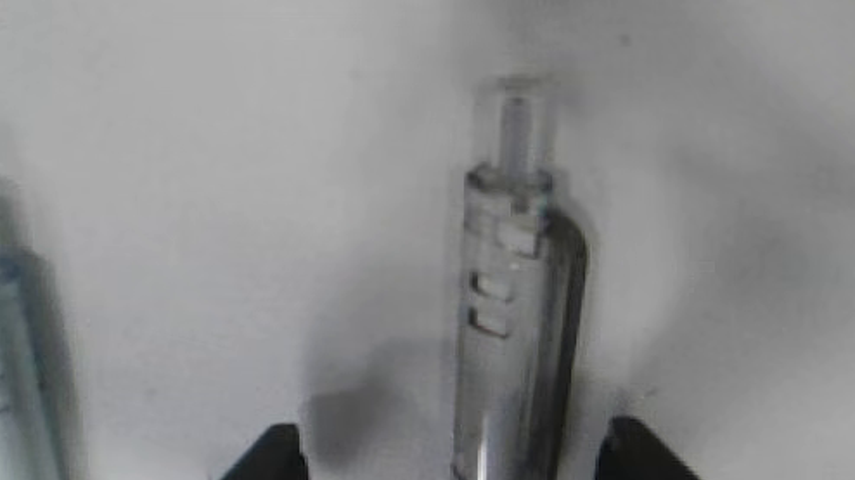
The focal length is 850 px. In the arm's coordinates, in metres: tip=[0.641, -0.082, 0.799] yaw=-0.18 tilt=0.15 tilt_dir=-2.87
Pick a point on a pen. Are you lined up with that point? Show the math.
Pen: pixel (525, 252)
Spot straight below the gripper: (445, 444)
Offset right in the image ~ 0.009 m
Offset up in the image ~ 0.032 m
Image right, in the arm's axes = (cos(yaw), sin(yaw)) = (cos(-0.18), sin(-0.18)) = (0.984, -0.179)
Image up, in the arm's axes = (-sin(yaw), cos(yaw)) = (0.179, 0.984)
Move = offset right * image right + offset up * image up = 0.009 * (0.984, -0.179) + 0.032 * (0.179, 0.984) = (0.015, 0.030) m
Target = tip + move = (0.641, -0.082) + (0.015, 0.030) = (0.656, -0.052) m
Distance to move = sqrt(0.015**2 + 0.030**2) = 0.034 m
Lined up (within 0.02 m)? 0.034 >= 0.02, so no
